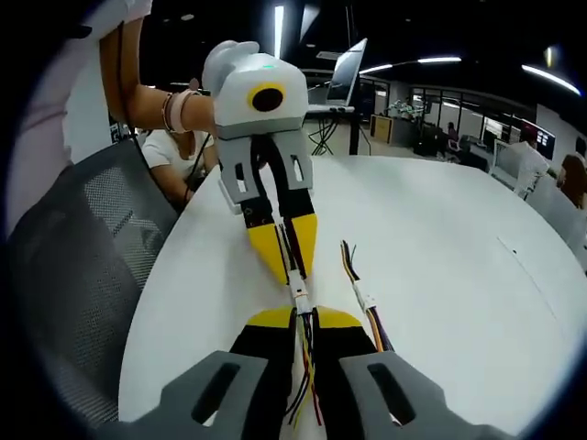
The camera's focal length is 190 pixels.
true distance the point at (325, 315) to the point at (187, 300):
150 millimeters.
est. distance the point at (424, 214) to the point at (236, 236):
309 millimeters.
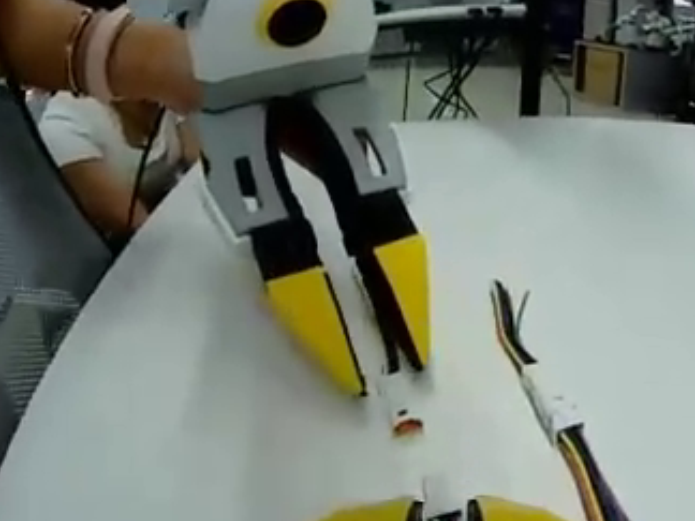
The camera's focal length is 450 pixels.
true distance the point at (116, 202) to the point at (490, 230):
633 millimeters.
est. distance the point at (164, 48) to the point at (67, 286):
179 millimeters.
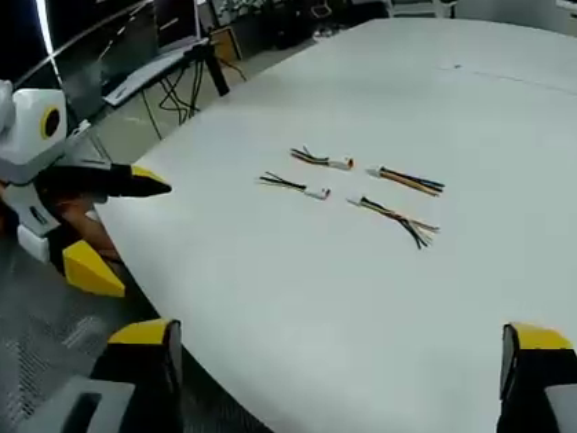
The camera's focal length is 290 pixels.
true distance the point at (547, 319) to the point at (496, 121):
267 millimeters.
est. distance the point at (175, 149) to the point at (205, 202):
234 millimeters.
